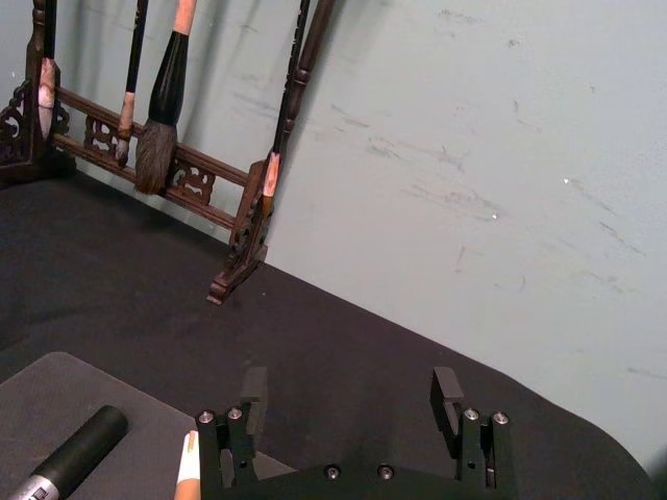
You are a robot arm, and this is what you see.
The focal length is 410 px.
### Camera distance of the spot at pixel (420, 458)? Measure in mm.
295 mm

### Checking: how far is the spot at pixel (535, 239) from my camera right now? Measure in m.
0.363 m

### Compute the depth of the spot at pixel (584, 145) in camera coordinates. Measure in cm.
32.7 cm

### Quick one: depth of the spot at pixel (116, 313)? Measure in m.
0.315 m

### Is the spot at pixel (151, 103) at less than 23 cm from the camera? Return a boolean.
False

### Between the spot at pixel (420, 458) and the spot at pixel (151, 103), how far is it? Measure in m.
0.348 m

